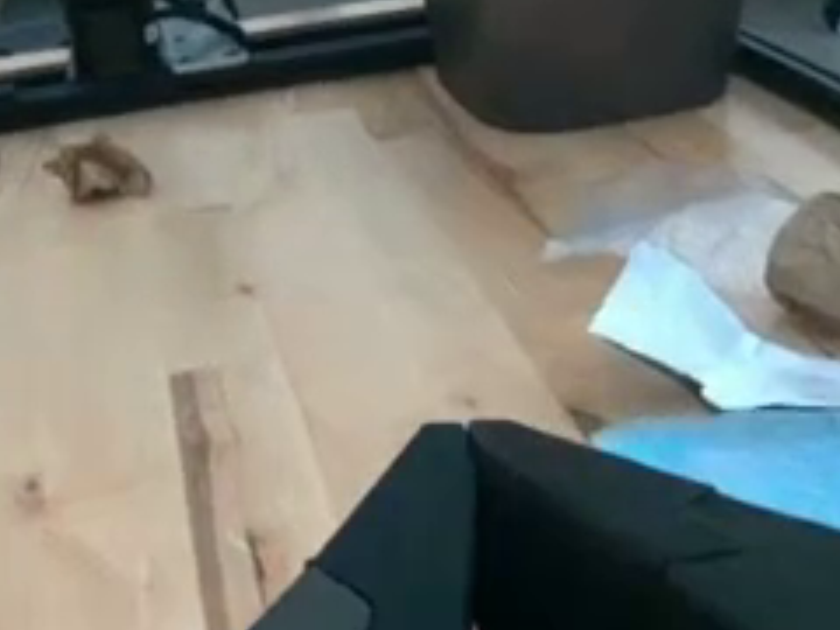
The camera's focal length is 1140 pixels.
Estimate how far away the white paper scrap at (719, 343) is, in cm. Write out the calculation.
Physical size ≈ 9.2 cm
Edge pixels: (612, 284), (835, 408)
Size in the image = √((835 - 612)² + (408 - 284)²) = 255 px
Depth = focal length × physical size / size in the image = 1140 × 9.2 / 255 = 41.1 cm
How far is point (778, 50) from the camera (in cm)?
67.0
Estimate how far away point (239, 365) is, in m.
0.444
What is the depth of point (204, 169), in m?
0.631
